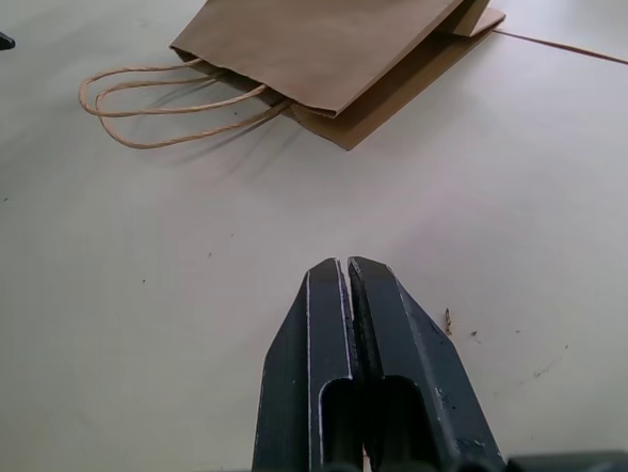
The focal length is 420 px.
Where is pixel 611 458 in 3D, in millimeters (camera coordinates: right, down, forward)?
(37, 28, 52)

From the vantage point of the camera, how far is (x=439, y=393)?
0.062 m

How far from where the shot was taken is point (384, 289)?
0.077 meters

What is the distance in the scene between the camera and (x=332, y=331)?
0.070 metres

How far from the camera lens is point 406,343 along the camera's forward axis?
6.7 centimetres

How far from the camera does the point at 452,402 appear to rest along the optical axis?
0.201ft

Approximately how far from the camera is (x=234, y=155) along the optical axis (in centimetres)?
23.9

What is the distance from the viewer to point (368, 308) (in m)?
0.073

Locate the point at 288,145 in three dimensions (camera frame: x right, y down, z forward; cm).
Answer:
(-1.4, -5.0, 23.3)

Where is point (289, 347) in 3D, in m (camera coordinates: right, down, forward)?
(-0.004, 0.018, 0.069)

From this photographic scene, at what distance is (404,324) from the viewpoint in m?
0.070

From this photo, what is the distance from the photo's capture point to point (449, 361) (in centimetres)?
6.7
